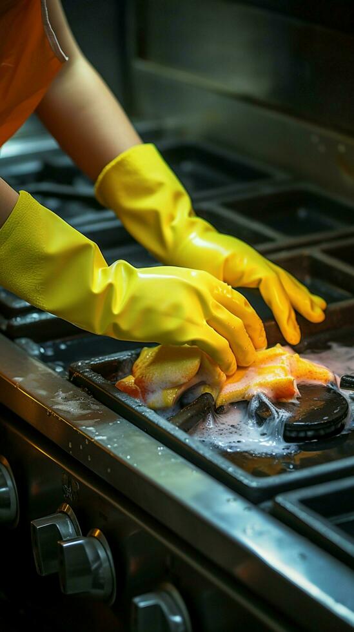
Depth to pixel <304, 210>, please. (Unit: m)
Answer: 1.98
Between the black burner cap seen at <311, 413> and the yellow rubber glove seen at <196, 235>, which is further from where the shot was taken?
Answer: yellow rubber glove
From the camera, how far is the orange cleaning cloth seen at <206, 375>? (Unit: m)
Answer: 1.44
